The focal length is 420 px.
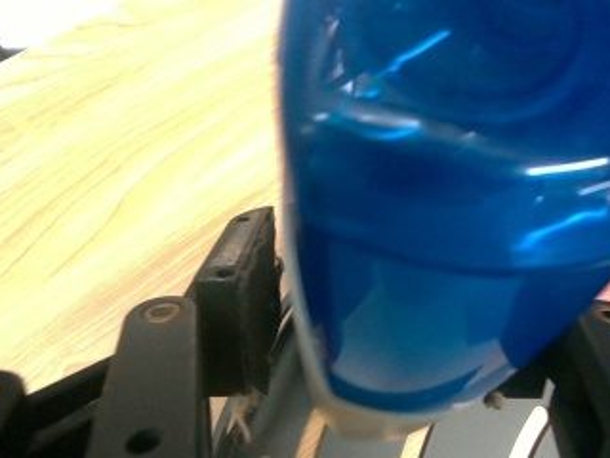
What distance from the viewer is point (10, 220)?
0.215m

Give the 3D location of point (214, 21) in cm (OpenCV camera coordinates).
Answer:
(-5.8, -13.4, 26.9)

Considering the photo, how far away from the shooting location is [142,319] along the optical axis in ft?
0.233

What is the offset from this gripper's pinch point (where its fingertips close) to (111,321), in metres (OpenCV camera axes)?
(-0.103, 0.035, 0.080)

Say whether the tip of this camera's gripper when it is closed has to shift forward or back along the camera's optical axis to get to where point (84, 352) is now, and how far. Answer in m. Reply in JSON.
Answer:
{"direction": "forward", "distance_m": 0.075}

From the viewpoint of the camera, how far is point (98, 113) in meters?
0.241

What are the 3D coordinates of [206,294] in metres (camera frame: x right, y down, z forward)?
(-0.018, 0.012, 0.077)

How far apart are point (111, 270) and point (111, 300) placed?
0.050 feet

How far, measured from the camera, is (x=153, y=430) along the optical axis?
5.1 cm

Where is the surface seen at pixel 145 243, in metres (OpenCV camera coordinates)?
(-0.078, 0.007, 0.208)

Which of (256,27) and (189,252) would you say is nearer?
(189,252)

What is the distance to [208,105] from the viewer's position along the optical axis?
24.2cm

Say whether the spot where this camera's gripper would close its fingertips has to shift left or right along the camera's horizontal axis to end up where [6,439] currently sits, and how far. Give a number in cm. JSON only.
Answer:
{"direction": "left", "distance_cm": 5.4}

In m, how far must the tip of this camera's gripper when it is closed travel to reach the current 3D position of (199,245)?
0.115

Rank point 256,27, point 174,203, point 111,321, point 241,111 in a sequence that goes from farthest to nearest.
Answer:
point 256,27, point 241,111, point 174,203, point 111,321

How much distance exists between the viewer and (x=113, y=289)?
199mm

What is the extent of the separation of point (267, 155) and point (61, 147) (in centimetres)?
11.3

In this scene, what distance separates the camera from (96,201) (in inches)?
8.59

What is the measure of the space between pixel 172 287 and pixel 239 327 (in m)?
0.132

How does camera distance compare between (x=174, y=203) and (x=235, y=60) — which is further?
(x=235, y=60)

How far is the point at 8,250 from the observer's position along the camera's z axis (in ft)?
0.683

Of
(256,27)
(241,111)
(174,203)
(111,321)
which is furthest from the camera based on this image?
(256,27)

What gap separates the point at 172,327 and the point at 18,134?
0.227 metres

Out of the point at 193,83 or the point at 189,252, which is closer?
the point at 189,252

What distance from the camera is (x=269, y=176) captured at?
222mm

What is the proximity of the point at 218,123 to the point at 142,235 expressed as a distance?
0.249ft

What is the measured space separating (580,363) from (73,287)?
0.205 meters
